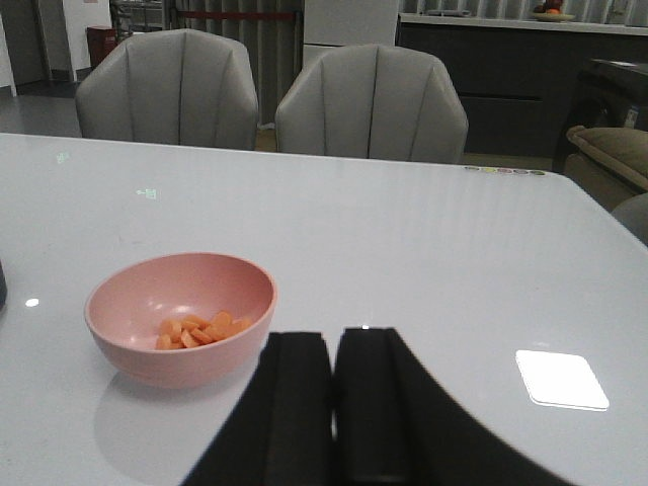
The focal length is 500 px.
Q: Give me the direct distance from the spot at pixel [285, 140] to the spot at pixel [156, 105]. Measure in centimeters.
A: Around 40.1 centimeters
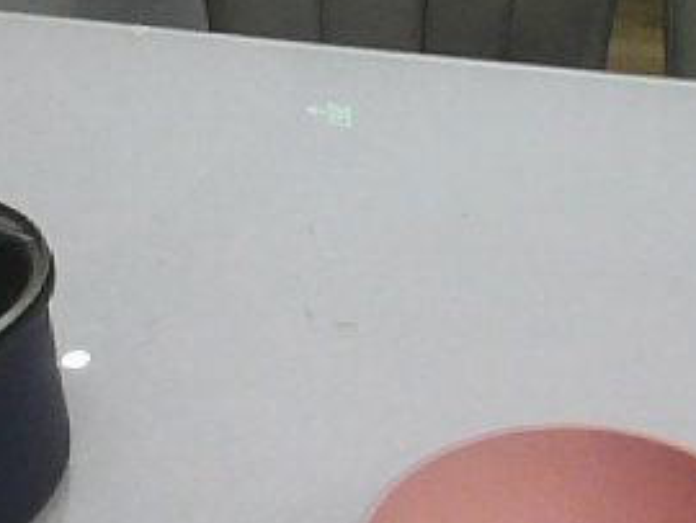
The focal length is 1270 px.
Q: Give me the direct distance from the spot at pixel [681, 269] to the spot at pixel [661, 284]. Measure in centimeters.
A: Around 2.3 centimeters
